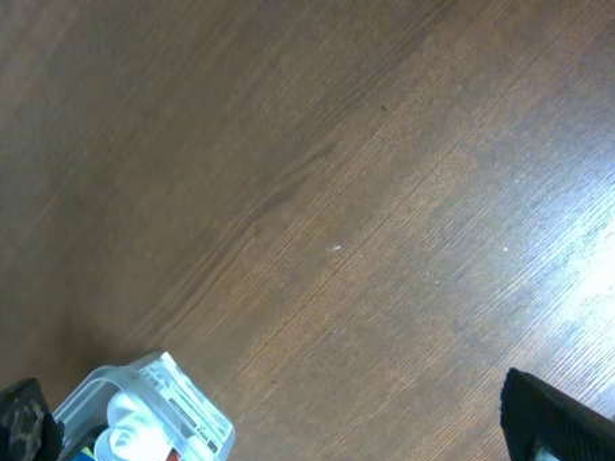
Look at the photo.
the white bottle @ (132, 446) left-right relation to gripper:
Left
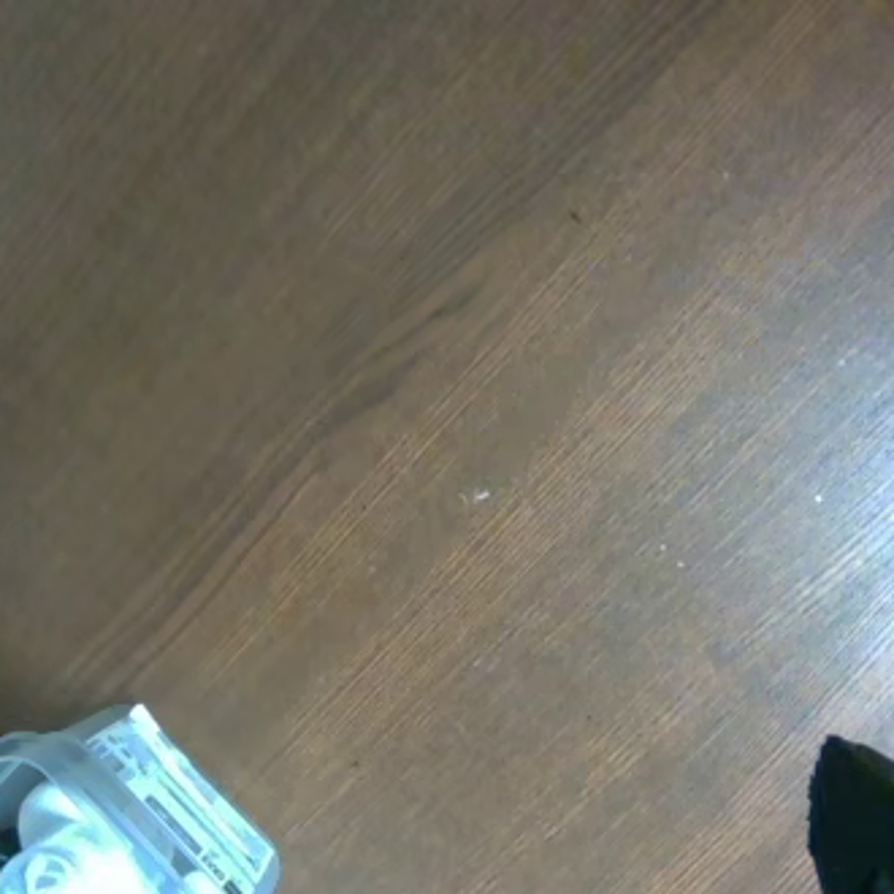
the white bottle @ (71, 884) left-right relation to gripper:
Left
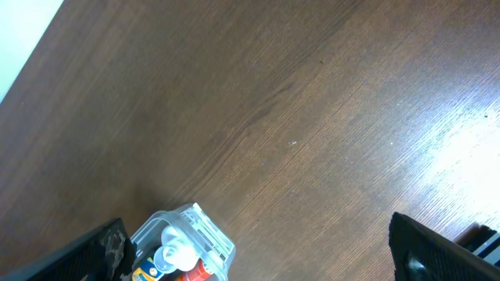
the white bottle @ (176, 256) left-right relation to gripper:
Left
